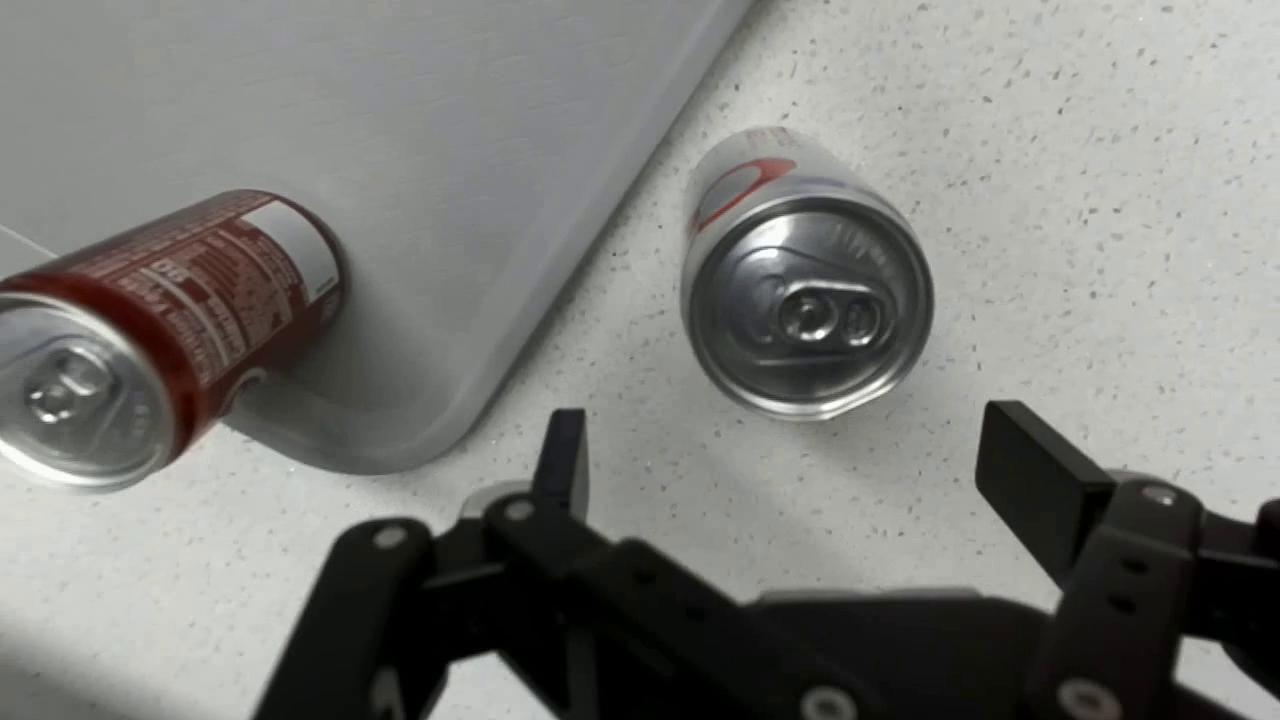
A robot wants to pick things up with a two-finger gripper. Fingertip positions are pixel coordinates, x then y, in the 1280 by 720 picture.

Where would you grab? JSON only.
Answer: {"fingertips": [[654, 329], [932, 196]]}

